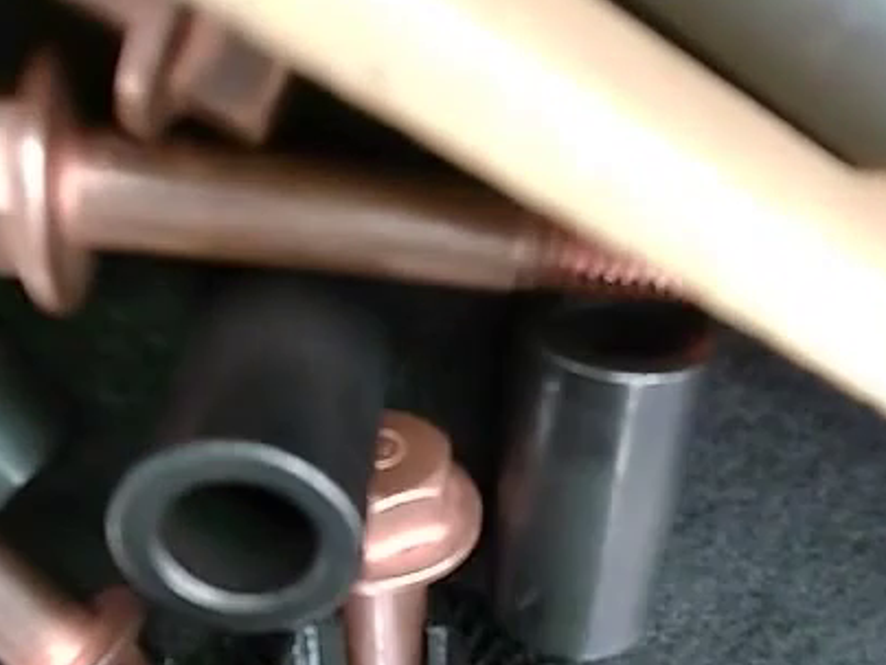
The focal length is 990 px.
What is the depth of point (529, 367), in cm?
9.6
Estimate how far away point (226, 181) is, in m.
0.090
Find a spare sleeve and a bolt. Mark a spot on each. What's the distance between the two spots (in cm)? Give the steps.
Spare sleeve: pixel (601, 503), depth ≈ 9.9 cm
Bolt: pixel (413, 516), depth ≈ 10.0 cm
Difference across the image ≈ 1.9 cm
Depth difference = 10.0 − 9.9 = 0.1 cm
Straight-line distance = √(difference across the image² + depth difference²) = √(1.9² + 0.1²) = 1.9 cm
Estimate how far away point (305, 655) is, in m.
0.117
